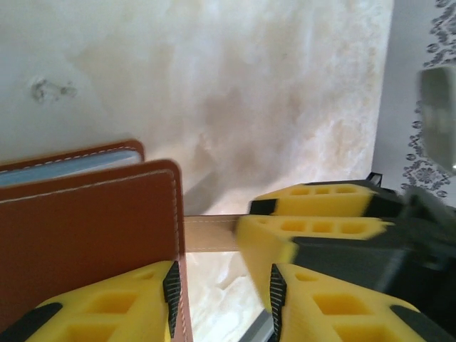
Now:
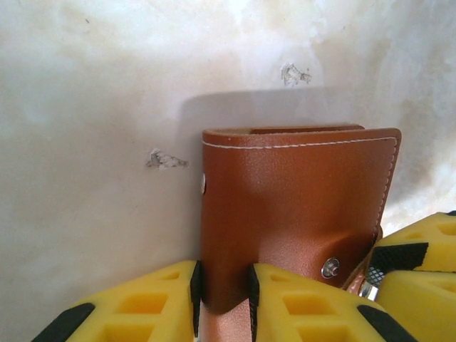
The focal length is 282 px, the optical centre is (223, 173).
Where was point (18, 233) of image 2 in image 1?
out of view
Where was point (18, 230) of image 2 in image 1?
out of view
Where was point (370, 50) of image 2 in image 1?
[151, 55]
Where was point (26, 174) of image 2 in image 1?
out of view
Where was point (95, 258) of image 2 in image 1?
out of view
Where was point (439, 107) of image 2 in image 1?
[249, 101]
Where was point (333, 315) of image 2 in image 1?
on the gripper
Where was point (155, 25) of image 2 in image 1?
out of view
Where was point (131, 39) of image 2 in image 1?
out of view
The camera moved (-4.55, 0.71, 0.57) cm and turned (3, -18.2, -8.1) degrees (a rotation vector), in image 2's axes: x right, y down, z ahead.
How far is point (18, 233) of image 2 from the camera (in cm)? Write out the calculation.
Same point in image 1: out of view, so can't triangulate
Estimated depth ≈ 6.7 cm
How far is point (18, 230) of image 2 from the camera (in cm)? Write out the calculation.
Same point in image 1: out of view, so can't triangulate
Estimated depth ≈ 6.7 cm
